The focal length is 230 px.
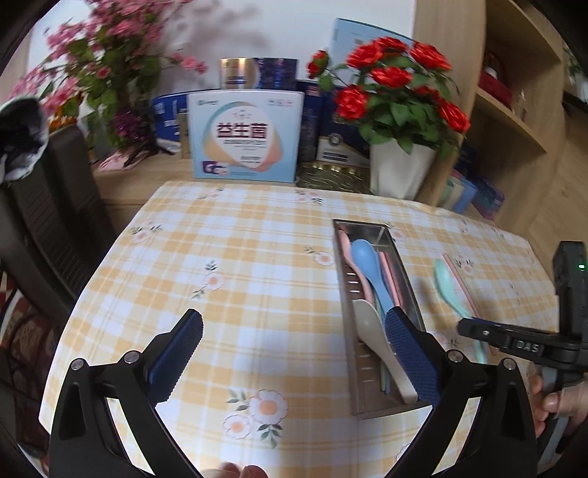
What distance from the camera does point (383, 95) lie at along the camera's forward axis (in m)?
0.33

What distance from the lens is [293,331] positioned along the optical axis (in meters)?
0.25

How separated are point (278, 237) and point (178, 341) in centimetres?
30.2

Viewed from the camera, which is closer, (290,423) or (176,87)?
(290,423)

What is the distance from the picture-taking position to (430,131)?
0.33 m

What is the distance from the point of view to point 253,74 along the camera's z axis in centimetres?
47.3

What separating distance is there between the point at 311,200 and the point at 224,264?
23.9 centimetres

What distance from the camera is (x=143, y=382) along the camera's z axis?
5.3 cm

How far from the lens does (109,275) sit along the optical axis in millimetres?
268

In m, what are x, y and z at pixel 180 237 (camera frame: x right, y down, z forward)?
(-0.190, -0.012, 0.351)

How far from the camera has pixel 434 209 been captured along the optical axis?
49.3 centimetres

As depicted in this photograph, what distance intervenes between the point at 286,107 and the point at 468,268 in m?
0.53

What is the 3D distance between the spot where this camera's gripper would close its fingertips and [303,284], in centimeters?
18.0

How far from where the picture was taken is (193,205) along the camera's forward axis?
422 millimetres

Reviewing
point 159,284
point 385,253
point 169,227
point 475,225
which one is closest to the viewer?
point 159,284

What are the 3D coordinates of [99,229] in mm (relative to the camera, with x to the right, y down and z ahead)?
(-550, -42, 471)

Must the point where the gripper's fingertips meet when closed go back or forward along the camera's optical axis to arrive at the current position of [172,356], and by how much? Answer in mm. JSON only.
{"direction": "back", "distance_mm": 59}

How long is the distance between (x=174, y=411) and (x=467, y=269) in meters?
0.54

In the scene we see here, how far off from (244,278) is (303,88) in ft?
1.85

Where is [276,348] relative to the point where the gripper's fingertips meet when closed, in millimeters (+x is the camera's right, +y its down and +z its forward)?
(-18, 82, 105)

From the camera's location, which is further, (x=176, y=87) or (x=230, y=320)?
(x=176, y=87)

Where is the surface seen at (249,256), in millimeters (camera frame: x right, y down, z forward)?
(-65, 18, 336)

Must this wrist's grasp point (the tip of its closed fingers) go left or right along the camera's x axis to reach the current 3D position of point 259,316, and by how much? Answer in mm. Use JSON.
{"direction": "left", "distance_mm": 40}

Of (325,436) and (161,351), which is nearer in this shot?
(161,351)

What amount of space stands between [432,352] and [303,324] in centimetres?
20.6

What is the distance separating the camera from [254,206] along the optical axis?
0.44m

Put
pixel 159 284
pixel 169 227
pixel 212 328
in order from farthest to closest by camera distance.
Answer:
pixel 169 227 > pixel 159 284 > pixel 212 328
